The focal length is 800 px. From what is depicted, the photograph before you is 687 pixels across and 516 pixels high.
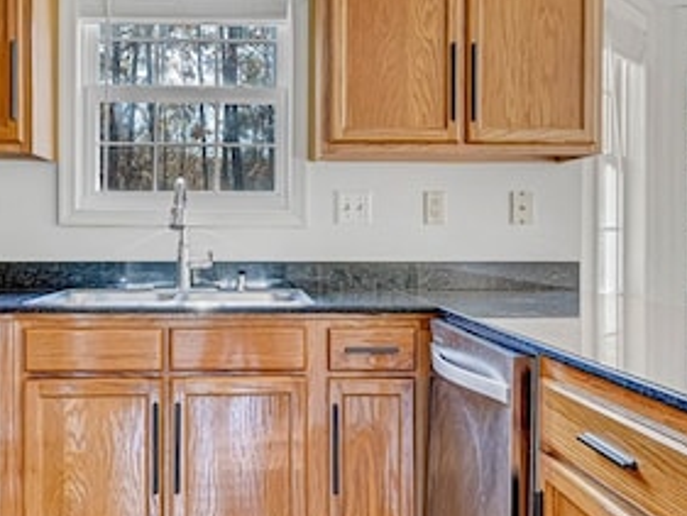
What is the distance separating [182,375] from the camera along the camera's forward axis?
213 centimetres

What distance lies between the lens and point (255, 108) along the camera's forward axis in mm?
2835

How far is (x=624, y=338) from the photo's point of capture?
1.52 meters

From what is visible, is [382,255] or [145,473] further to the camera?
[382,255]

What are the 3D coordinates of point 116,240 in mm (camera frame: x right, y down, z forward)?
(-785, -60, 2695)

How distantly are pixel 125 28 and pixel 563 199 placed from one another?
1.66 metres

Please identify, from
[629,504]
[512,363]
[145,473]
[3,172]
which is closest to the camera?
[629,504]

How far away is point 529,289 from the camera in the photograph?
2844 mm

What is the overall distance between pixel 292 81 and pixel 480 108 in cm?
69

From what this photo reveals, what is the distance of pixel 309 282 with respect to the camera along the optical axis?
277 cm

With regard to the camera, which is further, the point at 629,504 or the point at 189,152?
the point at 189,152

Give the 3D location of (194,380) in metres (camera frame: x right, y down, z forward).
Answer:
(-0.41, 0.33, 2.14)

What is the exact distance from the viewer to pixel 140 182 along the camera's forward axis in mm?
2794

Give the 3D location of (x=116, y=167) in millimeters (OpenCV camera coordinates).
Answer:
(-813, -323, 2782)

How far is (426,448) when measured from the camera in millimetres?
2199

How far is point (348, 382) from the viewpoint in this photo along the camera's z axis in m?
2.20

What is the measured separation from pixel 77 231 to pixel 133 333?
0.73m

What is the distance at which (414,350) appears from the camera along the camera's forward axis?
2.21 m

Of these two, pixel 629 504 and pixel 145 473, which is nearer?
pixel 629 504

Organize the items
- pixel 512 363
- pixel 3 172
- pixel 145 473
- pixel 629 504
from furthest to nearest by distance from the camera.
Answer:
pixel 3 172, pixel 145 473, pixel 512 363, pixel 629 504

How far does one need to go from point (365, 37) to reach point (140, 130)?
35.3 inches

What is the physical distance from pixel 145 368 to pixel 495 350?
3.12 ft

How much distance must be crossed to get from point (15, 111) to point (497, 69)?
146 centimetres
